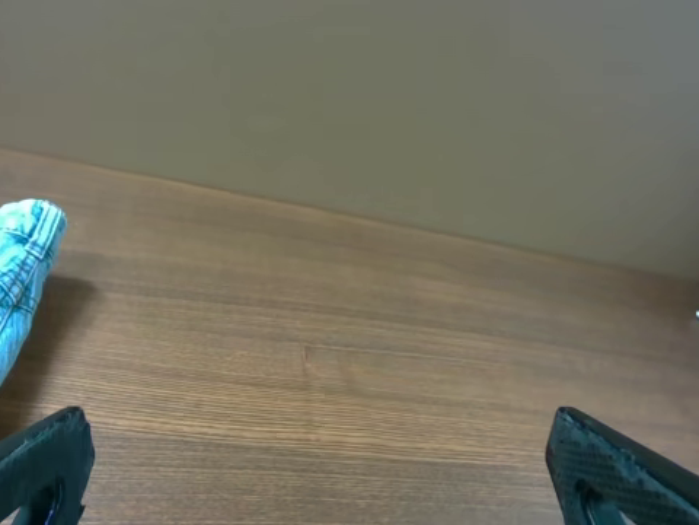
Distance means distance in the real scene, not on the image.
1. Please determine how far apart the spot at 478,337 and the spot at 309,382 are.
198 millimetres
2. For this image, determine the depth of the spot at 217,362.
340 millimetres
3. How far away from the viewer does the spot at 478,337 sit?
471 millimetres
4. Which is closer to the camera if you compare the spot at 402,457 and the spot at 673,238?
the spot at 402,457
5. In this picture, how far from the camera is the spot at 309,382?
350 millimetres
6. I want to know how far the spot at 15,184 is from the camera.
468 millimetres
